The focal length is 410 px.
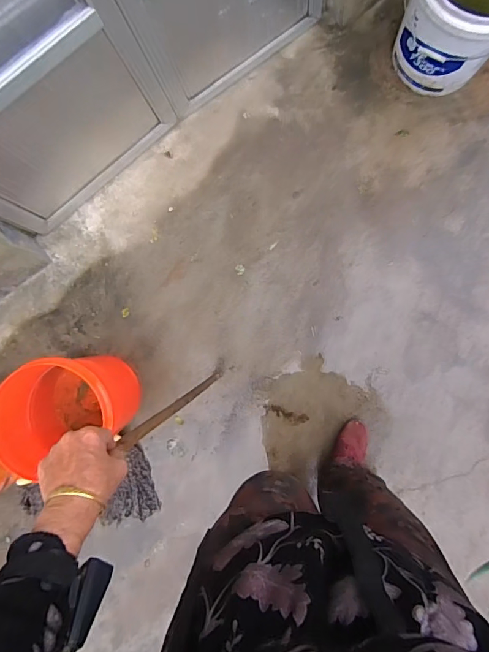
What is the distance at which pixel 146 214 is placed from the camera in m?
1.300

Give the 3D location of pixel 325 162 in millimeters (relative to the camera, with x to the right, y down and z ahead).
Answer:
(260, -525, 1267)

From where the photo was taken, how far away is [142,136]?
1228 mm

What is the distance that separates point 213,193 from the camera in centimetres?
129.2

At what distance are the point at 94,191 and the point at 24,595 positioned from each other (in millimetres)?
1170

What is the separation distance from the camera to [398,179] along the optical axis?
1243 millimetres

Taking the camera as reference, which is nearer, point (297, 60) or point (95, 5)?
point (95, 5)

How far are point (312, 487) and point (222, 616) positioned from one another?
91.2 cm

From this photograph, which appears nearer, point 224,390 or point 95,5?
point 95,5

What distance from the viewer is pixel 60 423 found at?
48.69 inches

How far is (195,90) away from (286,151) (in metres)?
0.326

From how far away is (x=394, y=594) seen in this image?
41.1cm

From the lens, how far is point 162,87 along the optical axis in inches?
43.92

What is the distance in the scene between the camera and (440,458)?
1252 mm

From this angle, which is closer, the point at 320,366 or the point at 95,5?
the point at 95,5

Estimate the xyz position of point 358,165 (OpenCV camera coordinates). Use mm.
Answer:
(363, -512, 1255)

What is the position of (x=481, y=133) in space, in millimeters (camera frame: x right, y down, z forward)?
(745, -605, 1216)

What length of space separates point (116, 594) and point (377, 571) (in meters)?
1.192

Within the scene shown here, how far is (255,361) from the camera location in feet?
4.295

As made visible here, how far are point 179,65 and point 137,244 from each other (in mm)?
529

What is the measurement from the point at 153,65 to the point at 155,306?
67.8 cm
